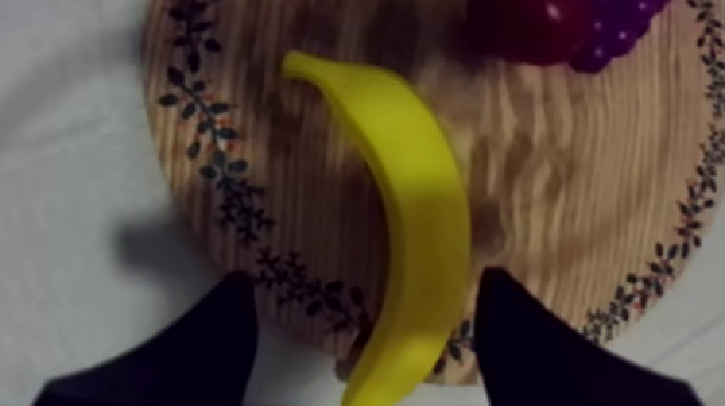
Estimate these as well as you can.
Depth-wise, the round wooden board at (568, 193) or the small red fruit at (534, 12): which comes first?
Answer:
The small red fruit.
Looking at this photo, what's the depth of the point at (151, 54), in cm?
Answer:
18.8 cm.
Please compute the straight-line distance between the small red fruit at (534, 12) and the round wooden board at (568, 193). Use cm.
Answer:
8.8 cm.
